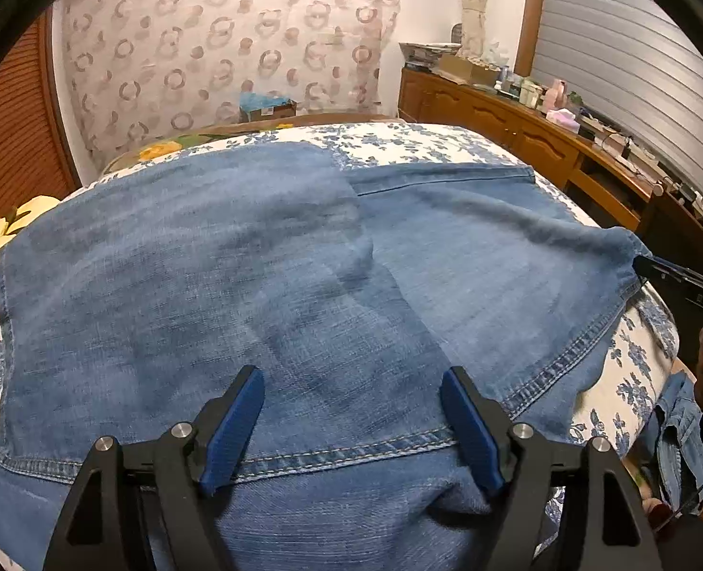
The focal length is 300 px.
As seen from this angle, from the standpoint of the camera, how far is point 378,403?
10.3cm

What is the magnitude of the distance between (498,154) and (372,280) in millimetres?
355

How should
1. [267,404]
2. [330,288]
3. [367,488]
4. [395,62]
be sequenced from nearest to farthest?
[367,488] < [267,404] < [330,288] < [395,62]

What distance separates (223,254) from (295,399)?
73 millimetres

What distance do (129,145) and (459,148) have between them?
80.84 inches

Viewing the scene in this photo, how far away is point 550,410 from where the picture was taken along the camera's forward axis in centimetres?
10.5

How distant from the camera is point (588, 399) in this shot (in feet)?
0.404

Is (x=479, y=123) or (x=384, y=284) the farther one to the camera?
(x=479, y=123)

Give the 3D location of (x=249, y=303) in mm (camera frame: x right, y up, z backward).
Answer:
(-44, -8, -123)

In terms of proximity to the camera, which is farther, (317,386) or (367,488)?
(317,386)

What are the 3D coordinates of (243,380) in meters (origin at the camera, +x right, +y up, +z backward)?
(-0.037, -0.032, -0.092)

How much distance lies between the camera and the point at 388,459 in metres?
0.087

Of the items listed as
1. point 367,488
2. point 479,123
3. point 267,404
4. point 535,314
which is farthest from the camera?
point 479,123

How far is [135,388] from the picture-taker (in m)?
0.094

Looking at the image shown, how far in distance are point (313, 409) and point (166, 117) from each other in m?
2.079

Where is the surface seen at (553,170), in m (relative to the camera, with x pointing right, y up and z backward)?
(0.891, 0.522, -1.020)

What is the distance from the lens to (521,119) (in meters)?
1.086

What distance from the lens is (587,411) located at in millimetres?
118

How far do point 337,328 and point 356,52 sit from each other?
2.145 meters

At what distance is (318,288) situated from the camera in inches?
5.15

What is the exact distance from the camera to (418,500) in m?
0.071

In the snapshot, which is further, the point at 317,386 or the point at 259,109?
the point at 259,109

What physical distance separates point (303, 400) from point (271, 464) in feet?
0.091
